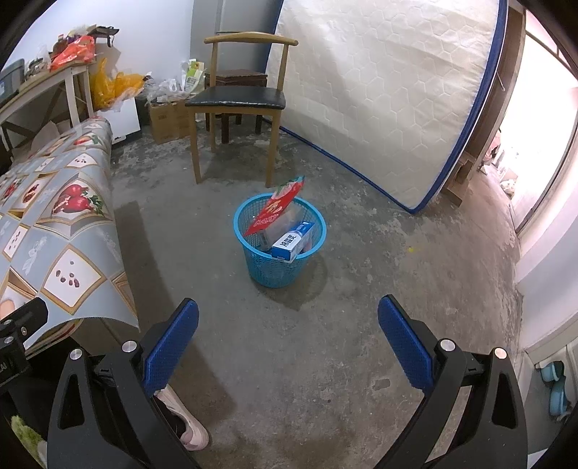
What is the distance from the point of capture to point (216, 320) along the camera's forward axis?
0.609 metres

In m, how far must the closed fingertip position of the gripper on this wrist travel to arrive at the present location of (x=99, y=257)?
0.219

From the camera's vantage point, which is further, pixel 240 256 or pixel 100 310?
pixel 240 256

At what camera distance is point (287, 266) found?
1.918 feet

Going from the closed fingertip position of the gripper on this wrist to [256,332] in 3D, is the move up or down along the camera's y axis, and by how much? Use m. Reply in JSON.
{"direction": "down", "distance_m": 0.236}

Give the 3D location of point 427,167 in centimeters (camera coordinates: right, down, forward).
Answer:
(70.6, -36.1, 91.5)

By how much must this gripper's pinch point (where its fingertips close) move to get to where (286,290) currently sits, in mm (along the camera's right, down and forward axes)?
(-1, 130, 582)

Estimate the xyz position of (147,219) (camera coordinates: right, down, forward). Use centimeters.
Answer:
(-59.1, -8.2, 81.8)

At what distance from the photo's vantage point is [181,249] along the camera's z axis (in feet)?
2.464

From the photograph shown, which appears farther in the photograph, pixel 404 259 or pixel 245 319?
pixel 404 259

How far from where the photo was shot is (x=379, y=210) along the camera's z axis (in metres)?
1.067

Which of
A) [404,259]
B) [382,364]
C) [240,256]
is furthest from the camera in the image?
[404,259]

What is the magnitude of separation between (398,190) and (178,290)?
1150 mm

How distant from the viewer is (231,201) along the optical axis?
95.2cm

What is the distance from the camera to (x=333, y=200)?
1.055 meters

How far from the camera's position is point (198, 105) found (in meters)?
0.707

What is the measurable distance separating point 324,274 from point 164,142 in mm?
1354

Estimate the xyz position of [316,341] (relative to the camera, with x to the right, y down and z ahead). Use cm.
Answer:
(9.0, 30.4, 61.2)

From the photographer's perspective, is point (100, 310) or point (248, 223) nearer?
point (100, 310)

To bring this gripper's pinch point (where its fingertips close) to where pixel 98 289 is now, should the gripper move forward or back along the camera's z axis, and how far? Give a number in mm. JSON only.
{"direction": "forward", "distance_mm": 25}

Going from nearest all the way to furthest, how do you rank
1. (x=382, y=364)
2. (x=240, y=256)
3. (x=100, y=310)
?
(x=100, y=310) → (x=382, y=364) → (x=240, y=256)

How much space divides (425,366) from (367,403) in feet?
2.097

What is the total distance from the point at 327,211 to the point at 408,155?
1.752ft

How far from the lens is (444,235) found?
3.385 ft

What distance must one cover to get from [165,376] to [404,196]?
4.165 feet

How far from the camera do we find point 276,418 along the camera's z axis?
1.468 ft

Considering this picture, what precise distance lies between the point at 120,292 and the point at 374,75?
1316mm
